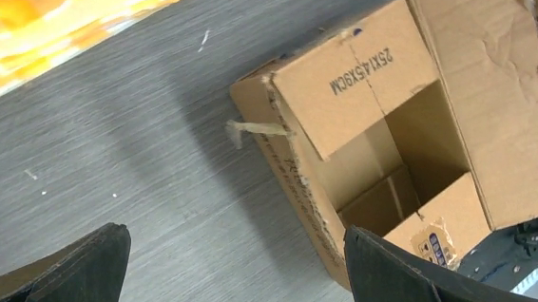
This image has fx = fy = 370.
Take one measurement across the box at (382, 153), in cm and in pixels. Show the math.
Actual size ≈ 16.6 cm
Opposite edges: (290, 198), (453, 120)
Size in pixels = √((453 - 290)² + (198 - 120)²) = 181 px
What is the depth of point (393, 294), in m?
0.101
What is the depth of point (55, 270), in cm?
9.3
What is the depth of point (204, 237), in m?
0.363
